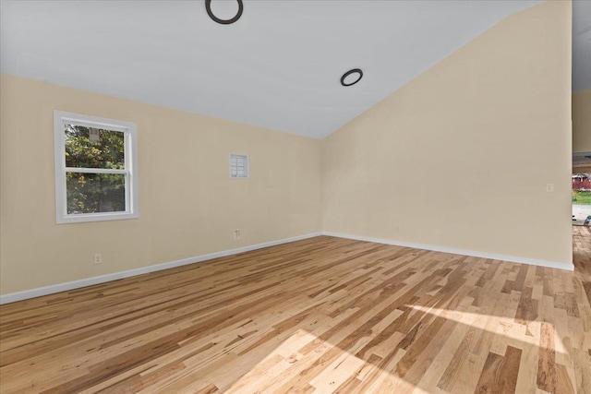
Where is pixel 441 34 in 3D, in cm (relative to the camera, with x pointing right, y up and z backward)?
(228, 253, -401)

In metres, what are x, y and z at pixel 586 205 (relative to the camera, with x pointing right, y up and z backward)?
(8.31, -0.24, -7.34)

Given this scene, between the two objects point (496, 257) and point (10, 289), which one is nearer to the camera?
point (10, 289)

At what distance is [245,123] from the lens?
475cm

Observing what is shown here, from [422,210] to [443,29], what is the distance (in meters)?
2.99

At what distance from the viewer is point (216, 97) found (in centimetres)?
387

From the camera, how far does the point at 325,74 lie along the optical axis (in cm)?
411

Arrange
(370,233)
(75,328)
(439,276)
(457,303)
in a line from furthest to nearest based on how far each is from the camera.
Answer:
(370,233) > (439,276) > (457,303) > (75,328)

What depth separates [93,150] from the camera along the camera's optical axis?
3.24 metres

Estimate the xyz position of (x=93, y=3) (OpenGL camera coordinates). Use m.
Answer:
(-1.77, 1.70, -2.25)

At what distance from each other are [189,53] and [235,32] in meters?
0.61

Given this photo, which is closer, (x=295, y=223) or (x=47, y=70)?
(x=47, y=70)

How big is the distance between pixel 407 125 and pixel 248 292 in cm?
429

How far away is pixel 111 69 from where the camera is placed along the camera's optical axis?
9.61ft

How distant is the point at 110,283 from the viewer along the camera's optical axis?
3.18m

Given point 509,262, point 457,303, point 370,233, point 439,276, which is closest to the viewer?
point 457,303

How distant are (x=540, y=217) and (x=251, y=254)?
4.56 m

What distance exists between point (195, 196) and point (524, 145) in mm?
5186

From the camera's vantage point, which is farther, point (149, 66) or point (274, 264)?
point (274, 264)

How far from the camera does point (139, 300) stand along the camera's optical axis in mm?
2701

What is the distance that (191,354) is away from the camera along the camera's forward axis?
5.85 ft

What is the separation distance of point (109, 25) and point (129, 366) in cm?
296

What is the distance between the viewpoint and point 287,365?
1.67 meters
